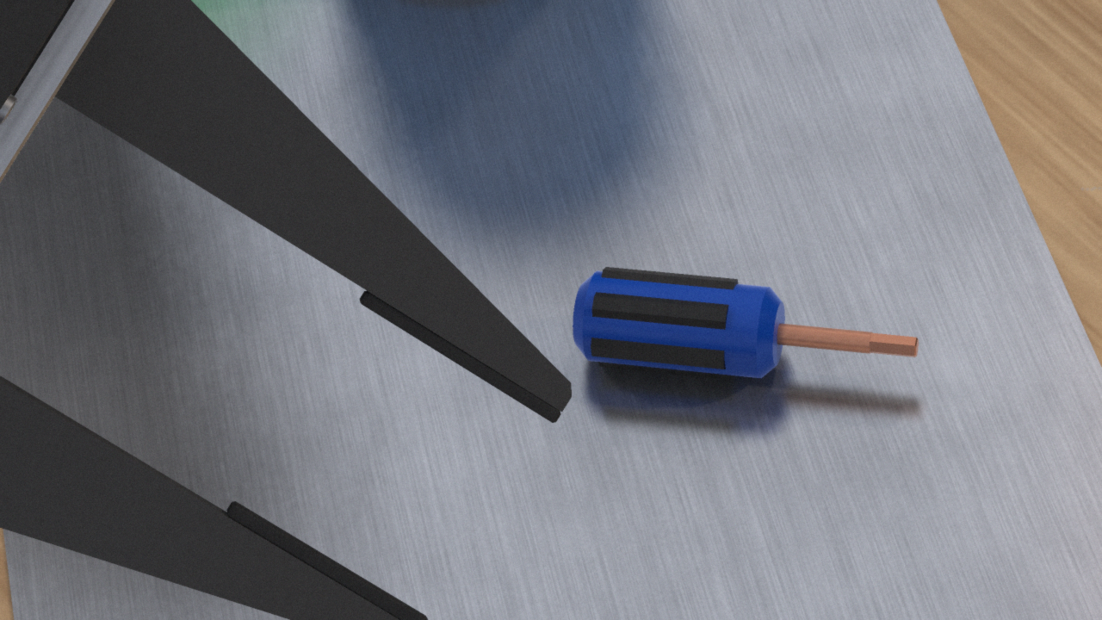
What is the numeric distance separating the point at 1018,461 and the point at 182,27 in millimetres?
223

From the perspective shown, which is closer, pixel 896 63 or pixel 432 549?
pixel 432 549

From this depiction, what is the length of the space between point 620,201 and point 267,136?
0.201 m

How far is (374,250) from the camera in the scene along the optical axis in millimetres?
488

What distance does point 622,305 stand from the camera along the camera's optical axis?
24.69 inches

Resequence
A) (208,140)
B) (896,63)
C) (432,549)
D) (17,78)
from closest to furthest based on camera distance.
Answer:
(17,78) → (208,140) → (432,549) → (896,63)

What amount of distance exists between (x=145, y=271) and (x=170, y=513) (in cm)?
20.1

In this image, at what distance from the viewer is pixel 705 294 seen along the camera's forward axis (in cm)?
62.6

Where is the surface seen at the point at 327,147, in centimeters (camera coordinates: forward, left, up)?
(48.5, 3.7, 2.7)

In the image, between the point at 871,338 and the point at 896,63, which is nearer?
the point at 871,338

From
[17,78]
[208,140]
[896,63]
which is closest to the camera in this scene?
[17,78]

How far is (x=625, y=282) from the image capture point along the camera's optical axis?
0.632 m

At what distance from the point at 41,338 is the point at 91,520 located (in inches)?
7.60

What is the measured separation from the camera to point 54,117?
0.716 meters

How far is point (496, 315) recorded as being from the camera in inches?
19.38

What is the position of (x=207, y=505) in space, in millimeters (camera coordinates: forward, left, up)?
(487, 58, -33)

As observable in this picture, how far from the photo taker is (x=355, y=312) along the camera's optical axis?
663mm

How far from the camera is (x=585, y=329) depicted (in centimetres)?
63.0

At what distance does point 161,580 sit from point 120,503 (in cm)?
14.1

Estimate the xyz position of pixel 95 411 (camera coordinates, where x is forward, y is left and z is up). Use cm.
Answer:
(65.5, 10.3, -2.3)

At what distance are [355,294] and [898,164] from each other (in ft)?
0.423

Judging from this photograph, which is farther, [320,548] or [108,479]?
[320,548]

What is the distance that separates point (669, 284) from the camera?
0.630 meters
